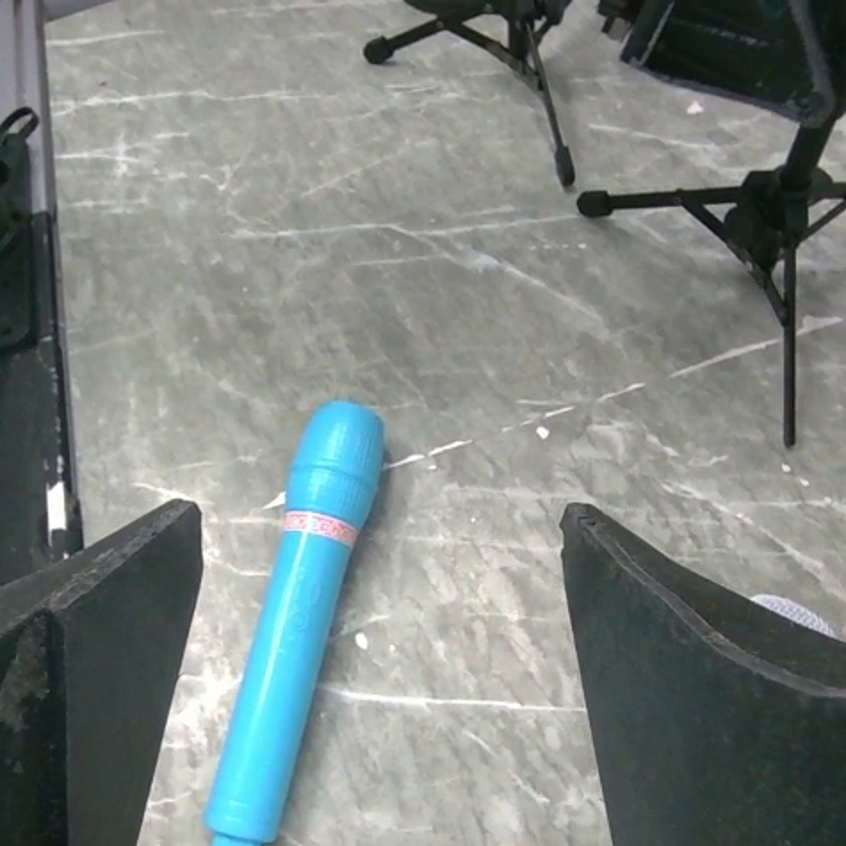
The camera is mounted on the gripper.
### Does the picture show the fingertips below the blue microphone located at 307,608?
no

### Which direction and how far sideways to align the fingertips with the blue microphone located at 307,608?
left 4.0 cm

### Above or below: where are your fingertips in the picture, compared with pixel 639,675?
above

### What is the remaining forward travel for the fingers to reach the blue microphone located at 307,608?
8.1 cm

